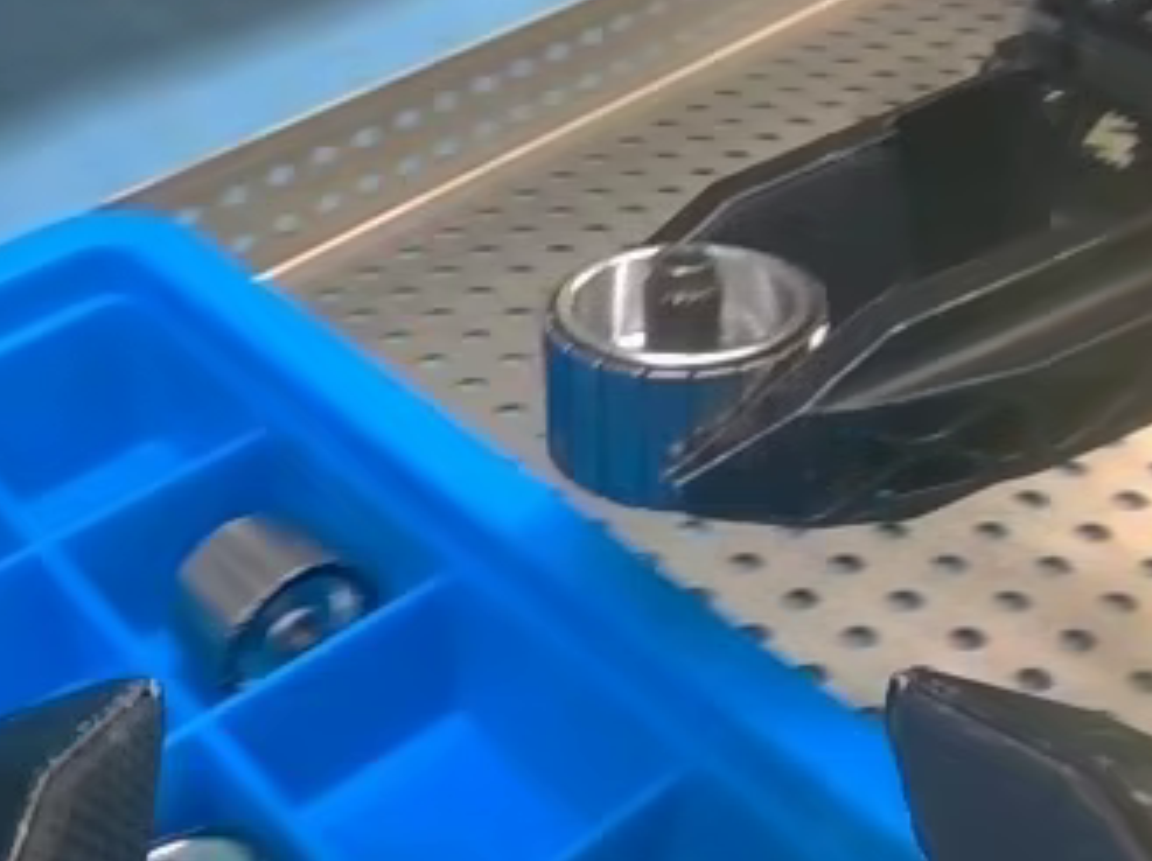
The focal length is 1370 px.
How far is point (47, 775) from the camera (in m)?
0.08
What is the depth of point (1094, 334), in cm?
14.9
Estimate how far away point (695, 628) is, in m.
0.20
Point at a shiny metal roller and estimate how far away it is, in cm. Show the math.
Position in the image: (663, 334)
Edge pixels: (559, 463), (746, 250)
Size in the image = sqrt((746 - 559)**2 + (463 - 250)**2) = 283 px
True size ~ 3.6 cm
Depth = focal length * true size / size in the image = 1370 * 3.6 / 283 = 17.4 cm
